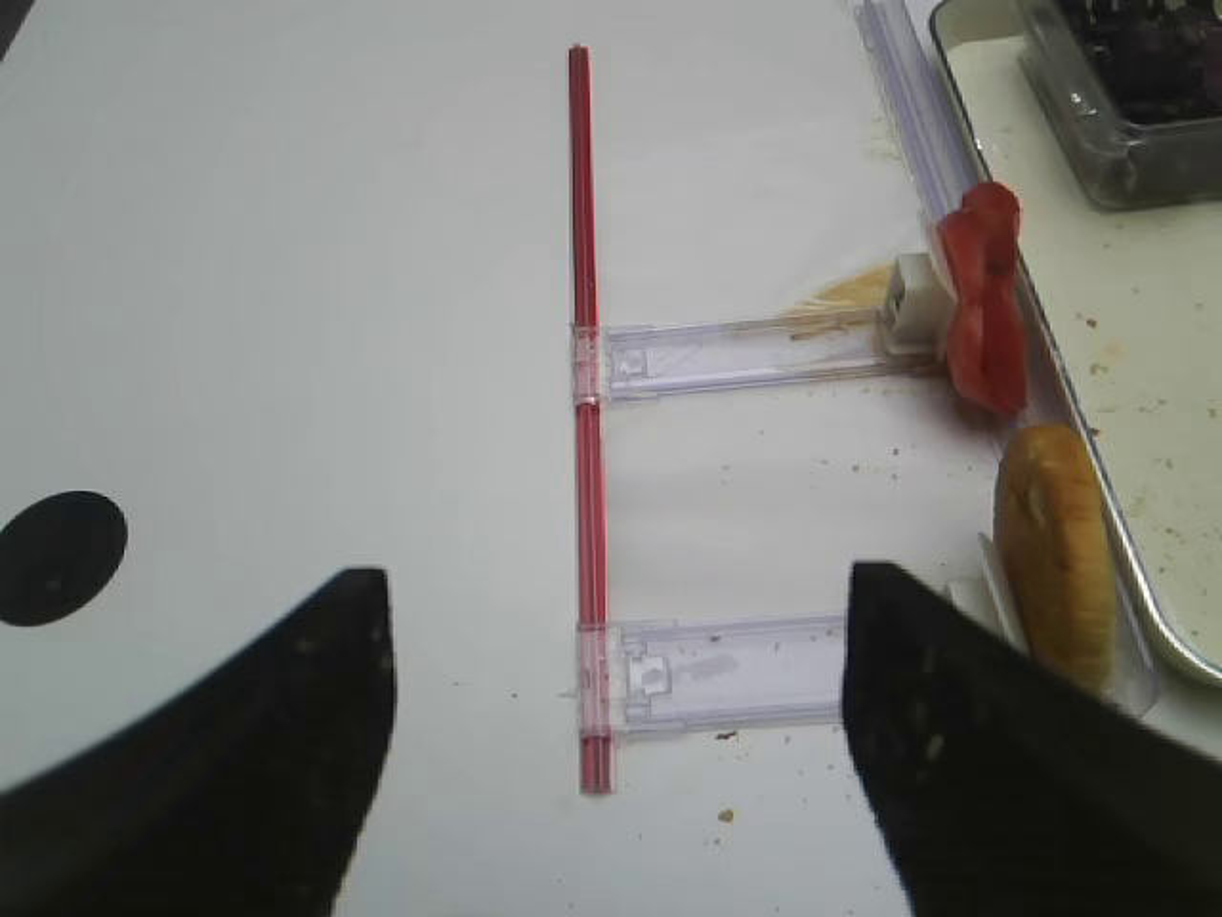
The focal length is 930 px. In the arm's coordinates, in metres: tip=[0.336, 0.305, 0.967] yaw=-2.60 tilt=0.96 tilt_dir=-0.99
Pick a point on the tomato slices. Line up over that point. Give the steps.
Tomato slices: at (986, 308)
Going straight down, the gripper lands at: (655, 877)
Gap right in the picture ≈ 0.129 m
Gap up in the picture ≈ 0.178 m
Picture right, in the arm's axes = (cos(yaw), sin(yaw)) = (cos(-2.60), sin(-2.60)) = (-0.857, -0.516)
Picture up, in the arm's axes = (-sin(yaw), cos(yaw)) = (0.516, -0.857)
Move = gap right × picture right + gap up × picture up = 0.129 × (-0.857, -0.516) + 0.178 × (0.516, -0.857) = (-0.019, -0.219) m
Target = tip + move = (0.336, 0.305) + (-0.019, -0.219) = (0.317, 0.086) m
Length of the move = √((-0.019)² + (-0.219)²) = 0.220 m
Lined up before the move (within 0.02 m)? 0.220 ≥ 0.02, so no
